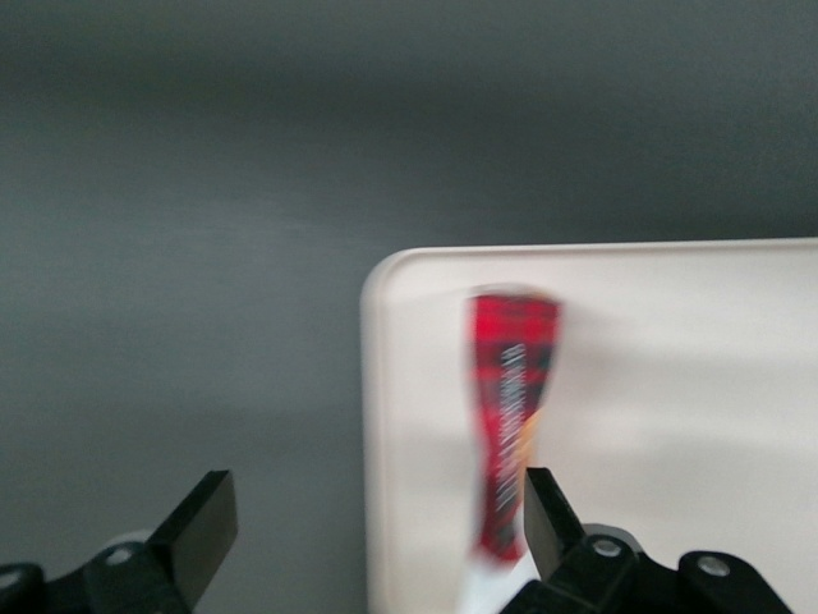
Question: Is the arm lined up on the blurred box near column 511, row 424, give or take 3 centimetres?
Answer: No.

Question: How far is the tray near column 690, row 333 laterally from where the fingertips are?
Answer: Right: 19.0 centimetres.

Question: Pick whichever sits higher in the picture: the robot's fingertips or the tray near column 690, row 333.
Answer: The tray near column 690, row 333.

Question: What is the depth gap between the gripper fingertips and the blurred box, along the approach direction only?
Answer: Approximately 11.1 centimetres.

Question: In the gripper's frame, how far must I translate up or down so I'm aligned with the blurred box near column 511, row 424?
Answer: Down: 2.8 centimetres.

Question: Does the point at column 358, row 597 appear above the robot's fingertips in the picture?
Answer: No.

